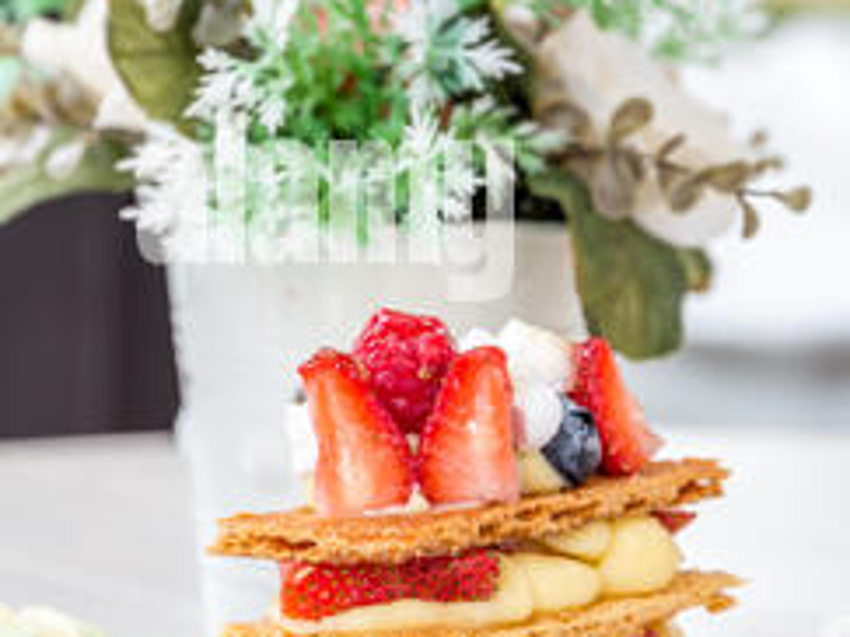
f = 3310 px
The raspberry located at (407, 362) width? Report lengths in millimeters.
Roughly 22 mm.
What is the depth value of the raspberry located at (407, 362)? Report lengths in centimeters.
I'd say 60.7 cm.
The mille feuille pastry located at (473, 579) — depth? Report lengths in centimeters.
That's 60.1 cm.
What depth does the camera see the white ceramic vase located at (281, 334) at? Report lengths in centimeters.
The depth is 69.8 cm.
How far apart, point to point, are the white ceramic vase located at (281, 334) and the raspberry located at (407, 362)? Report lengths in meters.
roughly 0.094 m
